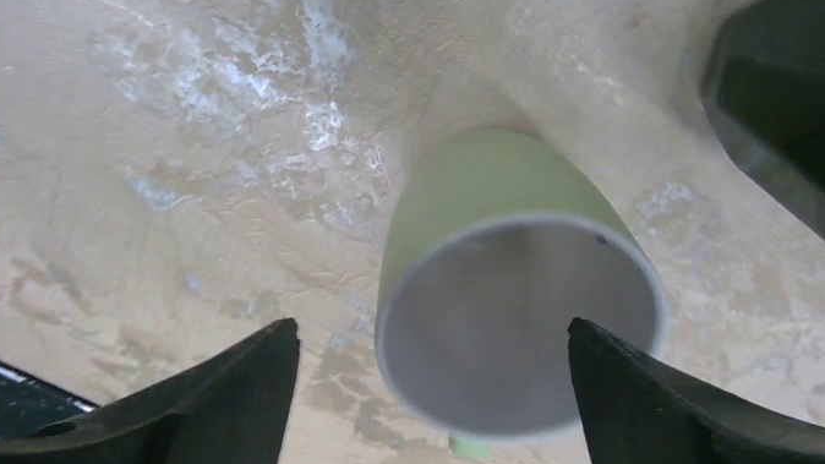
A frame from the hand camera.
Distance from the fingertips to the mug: 1.2 inches.
